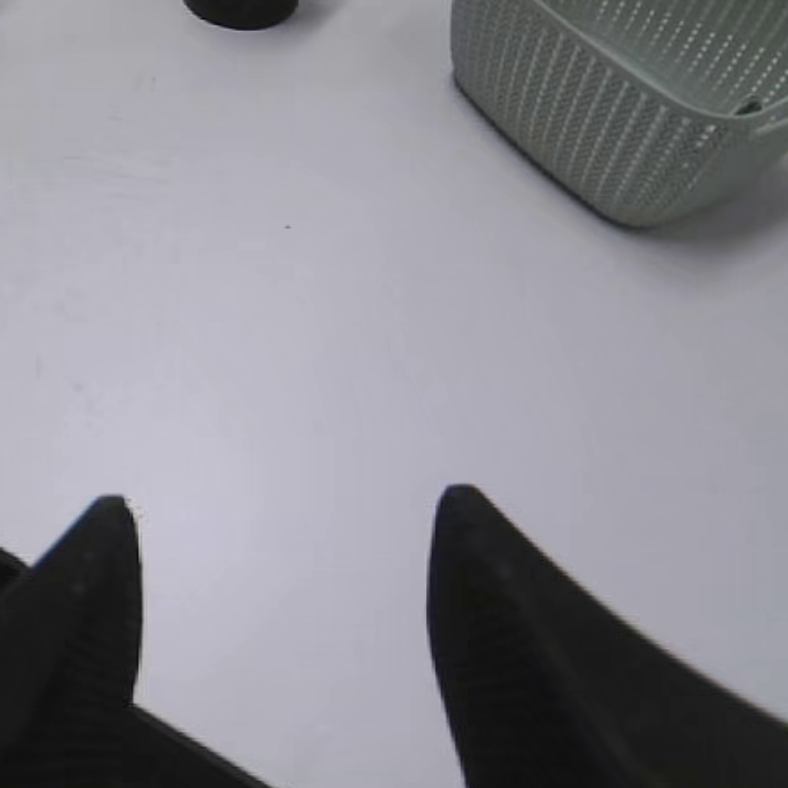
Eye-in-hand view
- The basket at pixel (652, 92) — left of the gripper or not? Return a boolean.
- false
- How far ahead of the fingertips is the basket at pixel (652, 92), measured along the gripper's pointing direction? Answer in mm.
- Approximately 334 millimeters.
